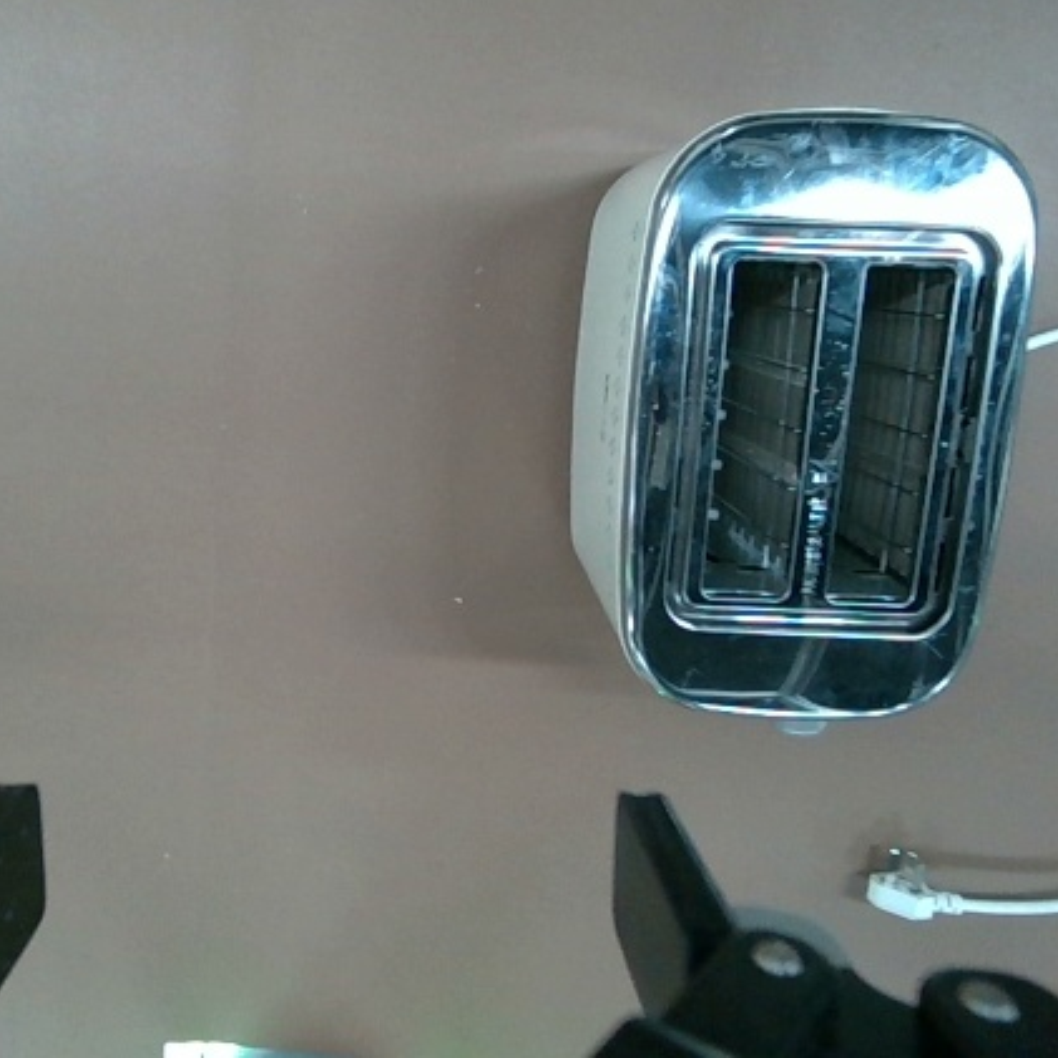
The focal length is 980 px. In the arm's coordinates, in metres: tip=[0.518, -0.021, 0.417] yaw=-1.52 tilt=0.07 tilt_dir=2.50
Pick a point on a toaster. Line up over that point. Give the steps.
Toaster: pixel (805, 317)
Where the gripper would land: (406, 442)
Error right in the picture ≈ 0.168 m
Error up in the picture ≈ 0.076 m
Picture right, in the arm's axes = (cos(yaw), sin(yaw)) = (cos(-1.52), sin(-1.52)) = (0.051, -0.999)
Picture up, in the arm's axes = (-sin(yaw), cos(yaw)) = (0.999, 0.051)
Move = error right * picture right + error up * picture up = 0.168 * (0.051, -0.999) + 0.076 * (0.999, 0.051) = (0.084, -0.164) m
Goal = tip + move = (0.518, -0.021) + (0.084, -0.164) = (0.602, -0.185) m
Length of the move = sqrt(0.084^2 + (-0.164)^2) = 0.184 m
Already lined up (within 0.02 m)? 0.184 >= 0.02, so no
